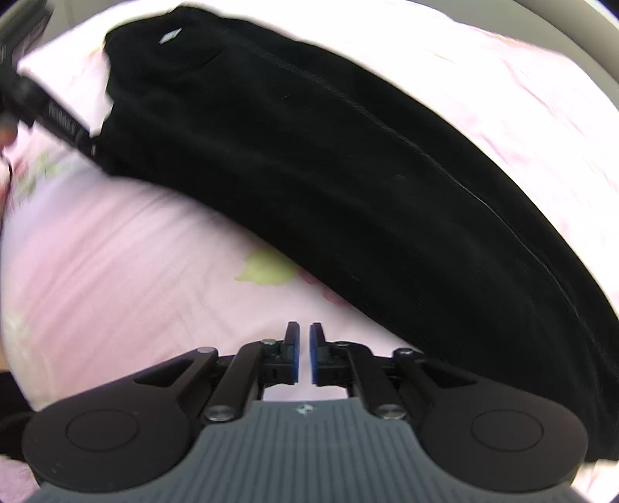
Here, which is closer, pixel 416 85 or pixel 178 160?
pixel 178 160

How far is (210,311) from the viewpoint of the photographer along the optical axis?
15.8 centimetres

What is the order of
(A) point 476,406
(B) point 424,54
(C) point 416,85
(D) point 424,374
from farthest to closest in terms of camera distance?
1. (B) point 424,54
2. (C) point 416,85
3. (D) point 424,374
4. (A) point 476,406

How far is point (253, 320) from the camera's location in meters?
0.16

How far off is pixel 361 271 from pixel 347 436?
13.4 cm

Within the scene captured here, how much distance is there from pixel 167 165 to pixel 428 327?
207 millimetres

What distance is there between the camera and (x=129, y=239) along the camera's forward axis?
0.17m

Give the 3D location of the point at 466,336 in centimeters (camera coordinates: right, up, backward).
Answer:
(9.8, -4.8, -15.3)

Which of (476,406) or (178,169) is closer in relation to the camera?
(476,406)

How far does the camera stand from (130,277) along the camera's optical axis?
15.7 cm

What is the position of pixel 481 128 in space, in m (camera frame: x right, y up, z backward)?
(0.221, 0.164, -0.292)

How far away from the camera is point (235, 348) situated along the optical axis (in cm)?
15.1

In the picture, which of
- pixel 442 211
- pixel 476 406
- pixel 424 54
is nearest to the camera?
pixel 476 406

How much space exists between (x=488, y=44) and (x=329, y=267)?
83.0 cm

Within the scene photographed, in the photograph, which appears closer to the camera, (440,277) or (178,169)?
(440,277)

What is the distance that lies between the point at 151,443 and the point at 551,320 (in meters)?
0.28

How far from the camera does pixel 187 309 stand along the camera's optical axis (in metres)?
0.16

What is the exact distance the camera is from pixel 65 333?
0.13m

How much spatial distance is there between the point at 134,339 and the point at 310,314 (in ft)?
0.34

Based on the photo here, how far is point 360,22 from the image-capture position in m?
0.43

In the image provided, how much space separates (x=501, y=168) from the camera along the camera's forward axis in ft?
0.87

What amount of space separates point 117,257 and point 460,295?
21.7cm

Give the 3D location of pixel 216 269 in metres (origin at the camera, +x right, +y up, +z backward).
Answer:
(-0.054, -0.007, -0.169)
